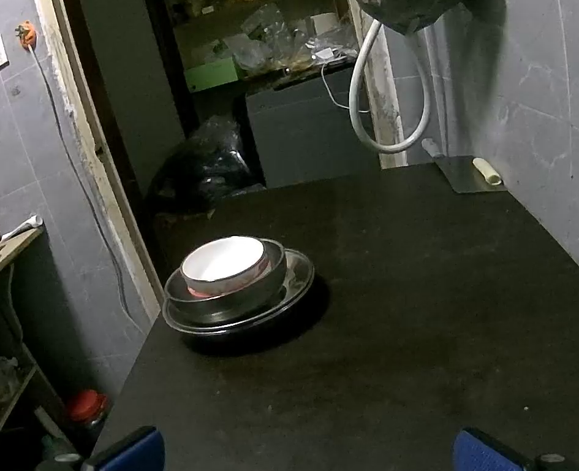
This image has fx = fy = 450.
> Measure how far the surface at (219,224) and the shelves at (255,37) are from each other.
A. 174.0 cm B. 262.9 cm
A
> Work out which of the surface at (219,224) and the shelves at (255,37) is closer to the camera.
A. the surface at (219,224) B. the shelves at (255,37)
A
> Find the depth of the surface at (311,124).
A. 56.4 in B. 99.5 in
A
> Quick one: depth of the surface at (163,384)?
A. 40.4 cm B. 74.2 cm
A
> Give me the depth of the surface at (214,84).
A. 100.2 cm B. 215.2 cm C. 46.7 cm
B
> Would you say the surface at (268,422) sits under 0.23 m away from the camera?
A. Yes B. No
B
